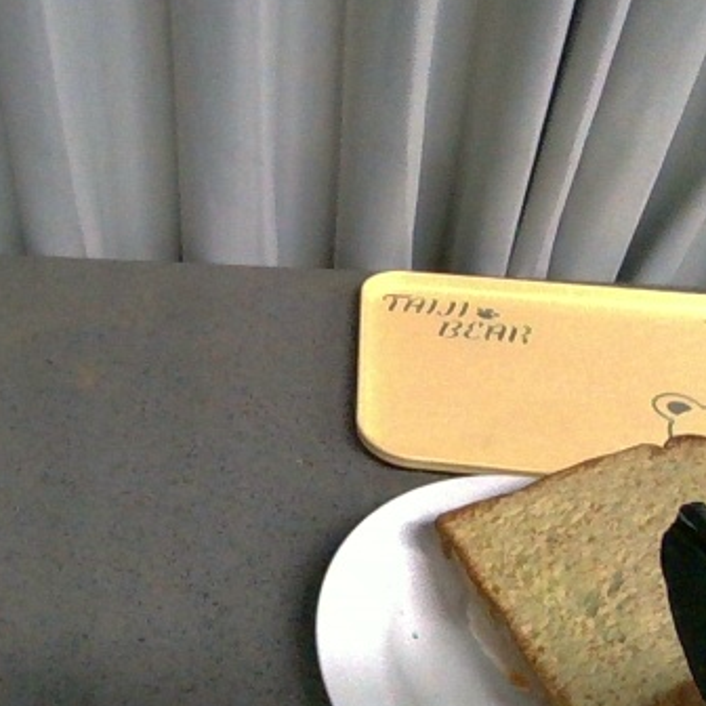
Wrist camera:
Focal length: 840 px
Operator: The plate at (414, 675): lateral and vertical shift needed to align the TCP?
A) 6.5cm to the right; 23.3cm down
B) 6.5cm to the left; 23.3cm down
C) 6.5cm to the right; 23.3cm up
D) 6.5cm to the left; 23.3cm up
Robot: A)
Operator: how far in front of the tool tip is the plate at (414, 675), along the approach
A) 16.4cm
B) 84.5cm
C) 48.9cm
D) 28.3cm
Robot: A)
